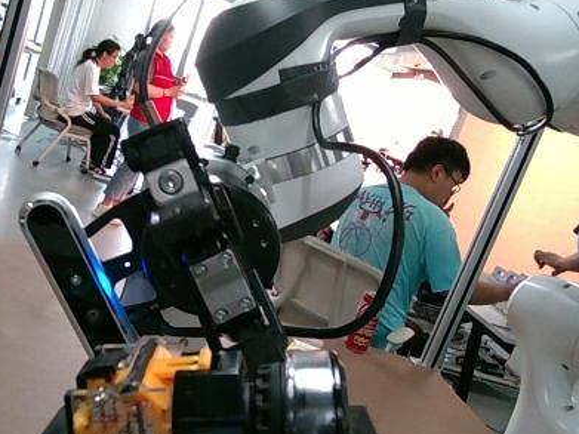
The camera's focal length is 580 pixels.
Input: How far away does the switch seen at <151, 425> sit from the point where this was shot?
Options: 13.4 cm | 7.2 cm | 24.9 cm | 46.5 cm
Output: 13.4 cm
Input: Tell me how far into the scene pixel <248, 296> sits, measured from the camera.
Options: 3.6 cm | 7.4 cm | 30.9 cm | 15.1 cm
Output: 30.9 cm
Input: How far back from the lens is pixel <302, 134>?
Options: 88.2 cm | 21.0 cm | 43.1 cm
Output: 43.1 cm
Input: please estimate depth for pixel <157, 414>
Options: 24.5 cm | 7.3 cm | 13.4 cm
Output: 13.4 cm
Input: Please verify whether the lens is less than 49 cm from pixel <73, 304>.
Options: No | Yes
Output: Yes
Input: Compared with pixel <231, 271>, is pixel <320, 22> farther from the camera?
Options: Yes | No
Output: Yes
